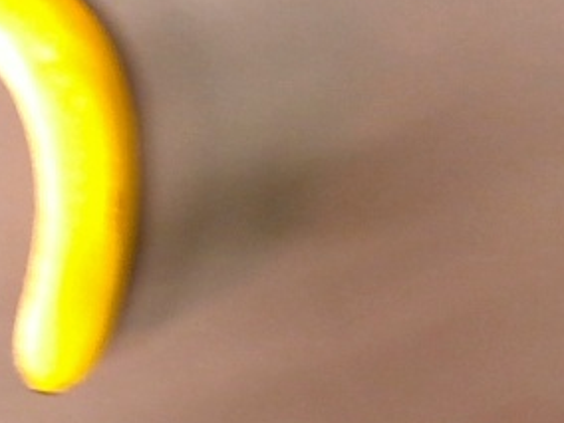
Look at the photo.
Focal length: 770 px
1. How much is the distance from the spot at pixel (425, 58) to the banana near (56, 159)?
147 mm
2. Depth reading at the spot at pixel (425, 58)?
299 mm
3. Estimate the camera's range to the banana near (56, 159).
287 mm
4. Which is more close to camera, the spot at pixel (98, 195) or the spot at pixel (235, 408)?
The spot at pixel (98, 195)
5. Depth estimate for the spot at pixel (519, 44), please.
295 mm
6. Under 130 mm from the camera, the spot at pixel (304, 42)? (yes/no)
No
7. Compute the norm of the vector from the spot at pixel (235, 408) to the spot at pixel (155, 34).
176 mm
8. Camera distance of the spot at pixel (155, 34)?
300 mm
